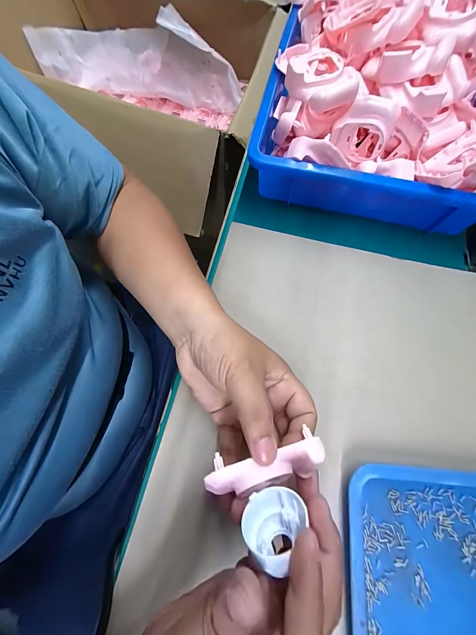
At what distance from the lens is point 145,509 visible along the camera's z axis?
0.271 metres

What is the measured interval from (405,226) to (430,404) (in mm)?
207

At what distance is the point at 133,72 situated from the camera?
25.84 inches

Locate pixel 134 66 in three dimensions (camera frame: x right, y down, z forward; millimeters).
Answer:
(-287, -718, 659)

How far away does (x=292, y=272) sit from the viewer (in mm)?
302

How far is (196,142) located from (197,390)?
0.390 m

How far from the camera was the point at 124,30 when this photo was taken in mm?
643

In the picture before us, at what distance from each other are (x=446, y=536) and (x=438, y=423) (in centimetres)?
8.8

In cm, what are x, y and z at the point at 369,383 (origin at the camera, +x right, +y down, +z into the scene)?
(14.1, 6.5, 27.7)

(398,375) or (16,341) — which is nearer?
(16,341)

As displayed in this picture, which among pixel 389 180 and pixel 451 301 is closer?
pixel 389 180

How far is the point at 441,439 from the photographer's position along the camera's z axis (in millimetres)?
259

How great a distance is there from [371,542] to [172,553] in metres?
0.169

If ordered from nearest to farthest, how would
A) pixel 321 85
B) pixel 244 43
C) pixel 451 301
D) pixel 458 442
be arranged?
1. pixel 321 85
2. pixel 458 442
3. pixel 451 301
4. pixel 244 43

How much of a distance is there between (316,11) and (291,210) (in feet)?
0.790

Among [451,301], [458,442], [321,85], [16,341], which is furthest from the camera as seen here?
[451,301]

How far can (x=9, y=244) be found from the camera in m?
0.158

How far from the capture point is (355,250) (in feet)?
0.992

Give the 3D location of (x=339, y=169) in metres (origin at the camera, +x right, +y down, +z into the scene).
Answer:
(0.107, -0.156, 0.245)

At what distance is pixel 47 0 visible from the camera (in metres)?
0.666

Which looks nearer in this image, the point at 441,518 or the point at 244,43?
the point at 441,518

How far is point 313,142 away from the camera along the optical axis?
234 mm

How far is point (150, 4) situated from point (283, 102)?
672mm
